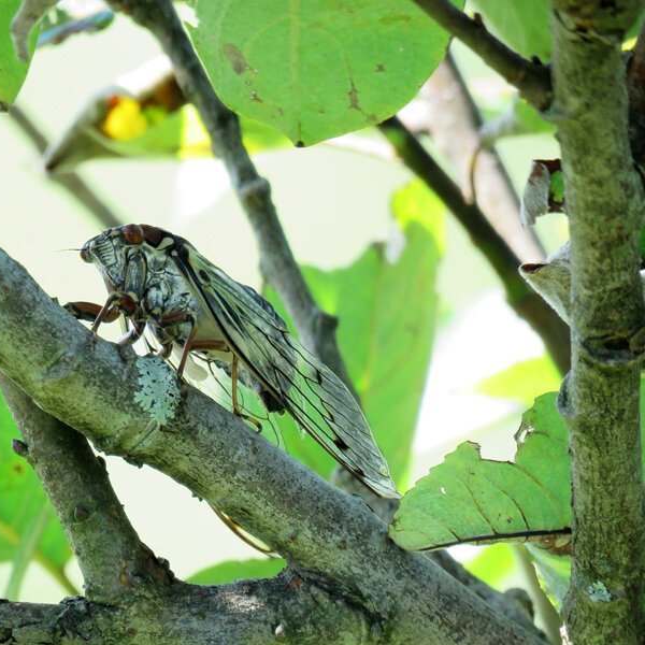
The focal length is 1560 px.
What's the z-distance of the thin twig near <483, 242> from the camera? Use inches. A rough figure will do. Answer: 9 inches
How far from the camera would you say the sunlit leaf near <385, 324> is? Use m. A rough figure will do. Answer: 0.23 meters
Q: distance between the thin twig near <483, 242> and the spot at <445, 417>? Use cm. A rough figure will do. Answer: 4 centimeters
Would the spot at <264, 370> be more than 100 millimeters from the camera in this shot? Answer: Yes
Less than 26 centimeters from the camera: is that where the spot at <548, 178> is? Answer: Yes
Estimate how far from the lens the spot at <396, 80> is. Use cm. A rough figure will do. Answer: 15 centimeters
